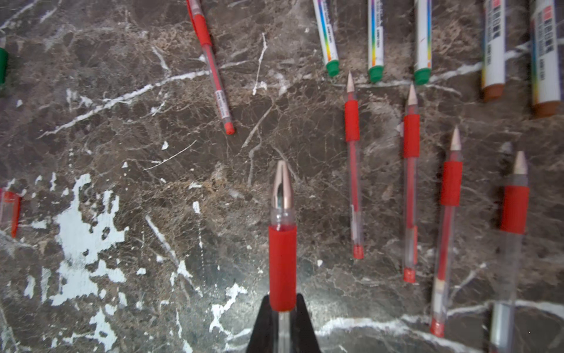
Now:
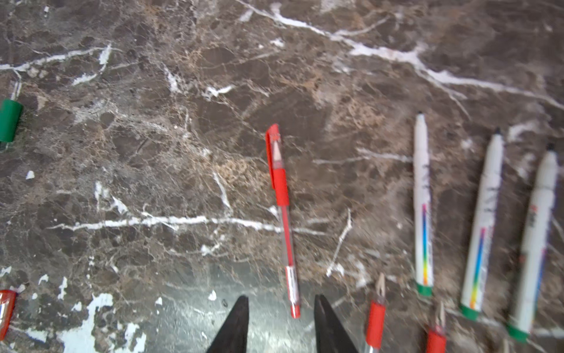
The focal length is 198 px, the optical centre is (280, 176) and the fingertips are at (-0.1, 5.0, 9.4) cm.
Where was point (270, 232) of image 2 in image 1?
[202, 76]
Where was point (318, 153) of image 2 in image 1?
out of view
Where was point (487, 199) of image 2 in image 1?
out of view
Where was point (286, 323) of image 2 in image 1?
[226, 146]
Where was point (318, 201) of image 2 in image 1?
[237, 36]
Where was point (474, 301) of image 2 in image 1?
[375, 58]
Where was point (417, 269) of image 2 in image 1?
[323, 53]
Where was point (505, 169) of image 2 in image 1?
out of view
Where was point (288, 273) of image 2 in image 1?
[216, 96]
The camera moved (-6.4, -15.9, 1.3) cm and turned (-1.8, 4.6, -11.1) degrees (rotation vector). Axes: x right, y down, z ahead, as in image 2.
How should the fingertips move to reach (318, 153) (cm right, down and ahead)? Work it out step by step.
Same point in image 1: out of view, so can't triangulate
Depth by eye ~ 17.3 cm
Right of the camera = (x - centre x) * depth / focal length = (318 - 280) * 17.3 / 198 = 3.3 cm
Down from the camera = (y - centre y) * depth / focal length = (153 - 176) * 17.3 / 198 = -2.0 cm
Offset = (right, down, depth) - fingertips = (3.3, -2.0, 17.3) - (-0.1, 5.0, 9.4) = (3.4, -7.0, 7.9) cm
Between the fingers? no
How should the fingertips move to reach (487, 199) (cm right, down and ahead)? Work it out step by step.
Same point in image 1: out of view, so can't triangulate
Depth by eye ~ 14.7 cm
Right of the camera ~ 15.5 cm
Down from the camera ~ 1.5 cm
Offset = (right, down, depth) - fingertips = (15.5, 1.5, 14.7) - (-0.1, 5.0, 9.4) = (15.6, -3.5, 5.3) cm
Between the fingers? no
